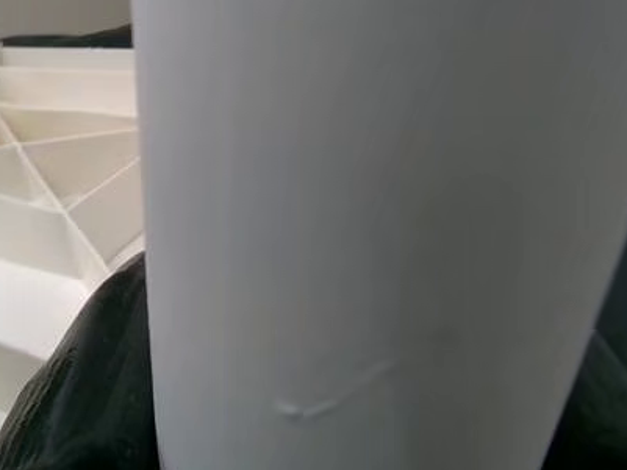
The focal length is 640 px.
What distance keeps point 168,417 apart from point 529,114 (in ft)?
0.131

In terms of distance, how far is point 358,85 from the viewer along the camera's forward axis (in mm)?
47

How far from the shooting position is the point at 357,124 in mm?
48

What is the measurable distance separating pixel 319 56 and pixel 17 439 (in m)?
0.045

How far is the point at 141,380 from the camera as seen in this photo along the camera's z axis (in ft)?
0.203

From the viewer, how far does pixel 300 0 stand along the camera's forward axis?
4.5 cm

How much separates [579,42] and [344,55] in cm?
1.7

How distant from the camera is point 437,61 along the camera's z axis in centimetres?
4.6

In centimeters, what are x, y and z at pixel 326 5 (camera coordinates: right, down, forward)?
(0.1, -1.6, 4.5)

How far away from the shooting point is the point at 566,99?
0.163ft

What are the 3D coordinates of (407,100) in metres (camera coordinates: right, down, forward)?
(0.007, -0.010, 0.047)

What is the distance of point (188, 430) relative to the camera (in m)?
0.056

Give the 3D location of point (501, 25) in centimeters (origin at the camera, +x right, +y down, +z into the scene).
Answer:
(1.3, -1.5, 4.6)

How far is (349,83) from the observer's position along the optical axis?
0.154ft

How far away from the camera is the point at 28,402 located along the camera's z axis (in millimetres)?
61
